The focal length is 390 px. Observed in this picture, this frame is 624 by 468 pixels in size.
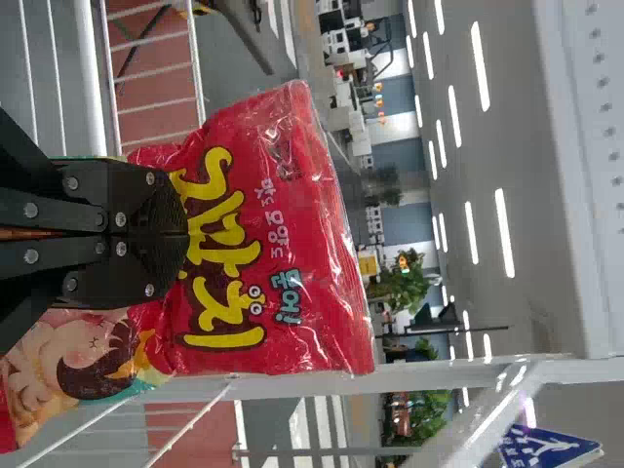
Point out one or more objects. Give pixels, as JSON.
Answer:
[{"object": "red snack bag", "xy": [273, 224]}]

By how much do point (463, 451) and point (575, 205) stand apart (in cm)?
17.9

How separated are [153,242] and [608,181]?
268 millimetres

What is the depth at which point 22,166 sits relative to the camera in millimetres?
93

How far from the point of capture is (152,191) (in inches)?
5.40

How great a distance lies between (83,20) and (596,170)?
0.40 m

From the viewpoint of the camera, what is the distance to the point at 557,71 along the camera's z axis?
24.8 cm

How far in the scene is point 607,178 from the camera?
0.24m

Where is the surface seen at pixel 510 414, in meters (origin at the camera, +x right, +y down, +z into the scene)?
(0.096, 0.091, 0.189)

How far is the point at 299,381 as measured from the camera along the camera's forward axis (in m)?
0.28

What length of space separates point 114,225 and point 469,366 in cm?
23.4

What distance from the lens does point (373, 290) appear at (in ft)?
23.44

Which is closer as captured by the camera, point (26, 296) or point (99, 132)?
point (26, 296)

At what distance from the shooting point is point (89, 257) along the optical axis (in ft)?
0.36

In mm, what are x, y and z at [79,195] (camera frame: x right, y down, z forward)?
(-67, -10, 108)

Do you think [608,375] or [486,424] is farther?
[608,375]

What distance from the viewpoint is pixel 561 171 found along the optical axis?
0.25 meters

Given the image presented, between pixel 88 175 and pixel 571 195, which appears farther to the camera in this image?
pixel 571 195
